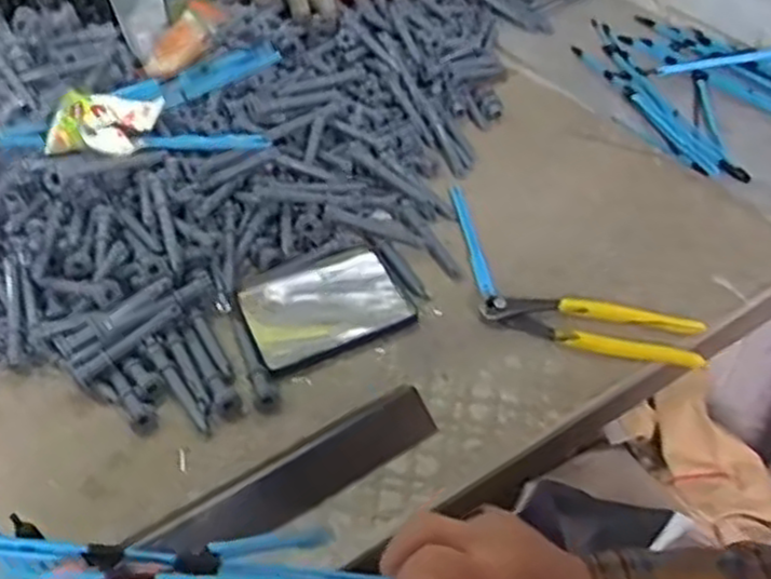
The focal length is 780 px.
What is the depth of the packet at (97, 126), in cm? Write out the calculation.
Edge pixels: (51, 121), (152, 129)
True size parallel to the image plane ≈ 9.2 cm
Apparent size = √((152 − 51)² + (129 − 121)²) = 101 px
Depth = focal length × true size / apparent size = 780 × 9.2 / 101 = 71.0 cm
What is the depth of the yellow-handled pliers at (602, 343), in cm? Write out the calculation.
Edge pixels: (478, 312), (703, 357)
True size parallel to the image plane ≈ 17.6 cm
Apparent size = √((703 − 478)² + (357 − 312)²) = 229 px
Depth = focal length × true size / apparent size = 780 × 17.6 / 229 = 59.9 cm
